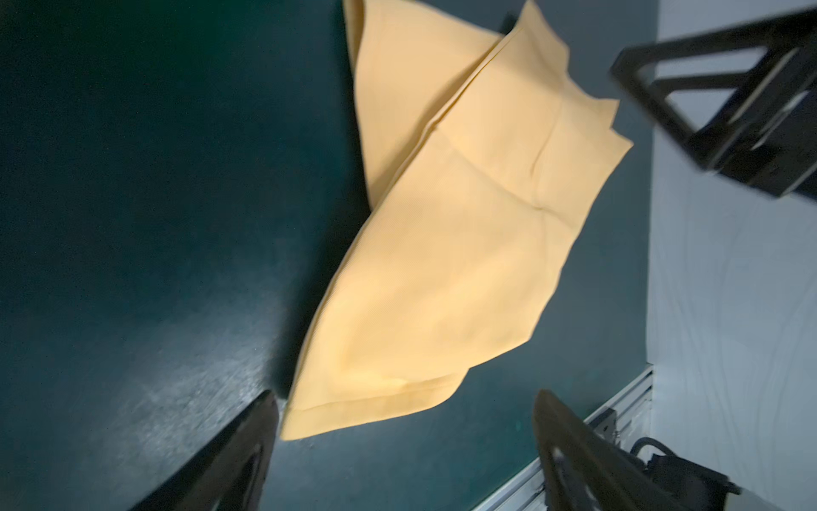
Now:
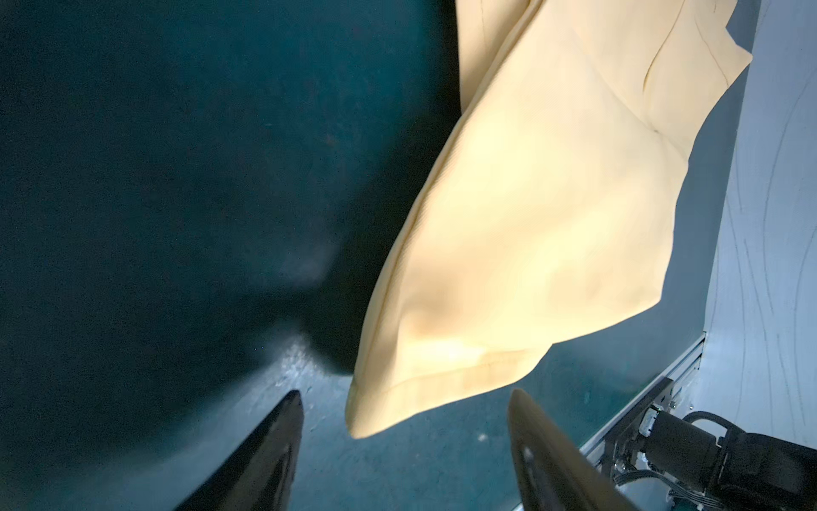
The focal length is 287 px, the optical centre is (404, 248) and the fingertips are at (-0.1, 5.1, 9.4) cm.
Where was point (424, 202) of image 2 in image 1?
[335, 283]
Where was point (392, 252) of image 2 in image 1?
[315, 315]
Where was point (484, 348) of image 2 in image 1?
[401, 380]
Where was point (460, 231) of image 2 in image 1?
[366, 299]
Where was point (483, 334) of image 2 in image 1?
[387, 369]
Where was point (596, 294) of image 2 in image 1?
[473, 337]
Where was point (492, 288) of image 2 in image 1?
[391, 337]
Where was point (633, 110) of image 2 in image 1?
[519, 195]
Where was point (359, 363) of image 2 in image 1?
[291, 391]
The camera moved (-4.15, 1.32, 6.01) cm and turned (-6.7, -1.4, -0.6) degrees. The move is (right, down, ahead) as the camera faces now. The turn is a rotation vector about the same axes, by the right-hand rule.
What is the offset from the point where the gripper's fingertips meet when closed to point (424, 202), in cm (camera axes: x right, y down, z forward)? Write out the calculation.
In image 1: (335, 283)
Lens distortion: small
Corrected for the turn = (335, 283) rotated by (6.7, 1.4, 0.6) degrees = (343, 248)
Shift in x = 343 - 424 = -81 px
Pixels from centre = 343 - 404 = -61 px
Depth = (focal length * move right - pixels from centre * move ahead) / shift = (287 * (-4.15) - (-61) * 6.01) / (-81) = (-1191.05 - (-366.61)) / (-81) = -824.44 / (-81) = 10.2 cm
Right of the camera = (x - centre x) * depth / focal length = (424 - 404) * 10.2 / 287 = 0.7 cm
Down from the camera = (y - centre y) * depth / focal length = (202 - 248) * 10.2 / 287 = -1.6 cm
Offset = (right, down, depth) - fingertips = (0.7, -1.6, 10.2) - (-0.1, 5.1, 9.4) = (0.8, -6.7, 0.8) cm
Would closing now pinch that exact spot? no
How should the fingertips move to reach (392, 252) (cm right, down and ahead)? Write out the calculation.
In image 1: (315, 315)
Lens distortion: small
Corrected for the turn = (315, 315) rotated by (6.7, 1.4, 0.6) degrees = (324, 279)
Shift in x = 324 - 392 = -68 px
Pixels from centre = 324 - 404 = -80 px
Depth = (focal length * move right - pixels from centre * move ahead) / shift = (287 * (-4.15) - (-80) * 6.01) / (-68) = (-1191.05 - (-480.8)) / (-68) = -710.25 / (-68) = 10.4 cm
Right of the camera = (x - centre x) * depth / focal length = (392 - 404) * 10.4 / 287 = -0.4 cm
Down from the camera = (y - centre y) * depth / focal length = (252 - 248) * 10.4 / 287 = 0.1 cm
Offset = (right, down, depth) - fingertips = (-0.4, 0.1, 10.4) - (-0.1, 5.1, 9.4) = (-0.3, -5.0, 1.0) cm
Would closing now pinch that exact spot? no
